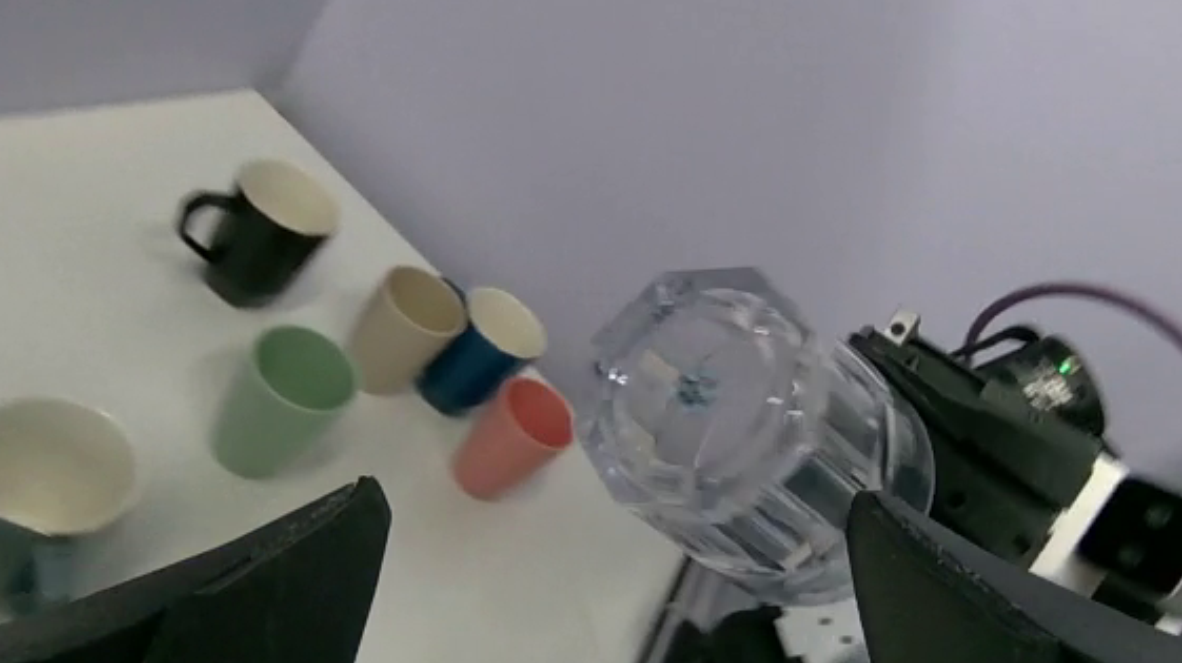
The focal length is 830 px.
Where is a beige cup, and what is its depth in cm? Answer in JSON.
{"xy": [411, 316], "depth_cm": 74.0}
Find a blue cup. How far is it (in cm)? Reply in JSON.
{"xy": [502, 342], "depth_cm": 77.4}
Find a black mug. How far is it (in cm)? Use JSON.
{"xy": [281, 215], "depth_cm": 67.0}
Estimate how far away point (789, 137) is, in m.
0.80
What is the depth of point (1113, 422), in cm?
83.7
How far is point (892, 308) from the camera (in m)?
0.85
